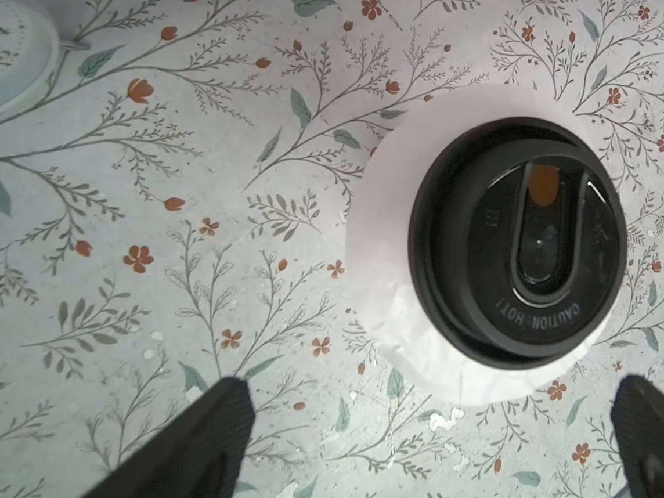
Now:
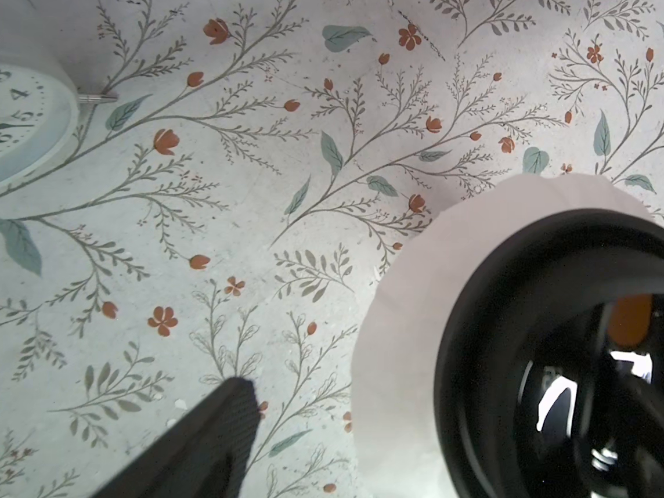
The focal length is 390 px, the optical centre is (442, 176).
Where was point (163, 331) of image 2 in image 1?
[139, 268]
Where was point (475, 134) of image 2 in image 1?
[428, 97]
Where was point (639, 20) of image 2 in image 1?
[564, 7]
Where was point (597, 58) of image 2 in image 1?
[530, 37]
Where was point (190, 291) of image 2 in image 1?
[165, 231]
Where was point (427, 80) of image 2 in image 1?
[387, 47]
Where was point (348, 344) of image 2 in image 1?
[316, 278]
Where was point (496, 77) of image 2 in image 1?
[446, 48]
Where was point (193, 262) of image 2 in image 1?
[168, 204]
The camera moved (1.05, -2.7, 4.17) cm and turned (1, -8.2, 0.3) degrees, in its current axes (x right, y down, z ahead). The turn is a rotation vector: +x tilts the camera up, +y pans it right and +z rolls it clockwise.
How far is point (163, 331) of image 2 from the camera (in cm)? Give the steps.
Match in image 1: (139, 268)
Lens distortion: small, but non-square pixels can throw off triangulation
Depth ≈ 24.1 cm
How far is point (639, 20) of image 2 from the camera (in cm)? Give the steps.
Match in image 1: (564, 7)
Lens distortion: small, but non-square pixels can throw off triangulation
Depth ≈ 28.7 cm
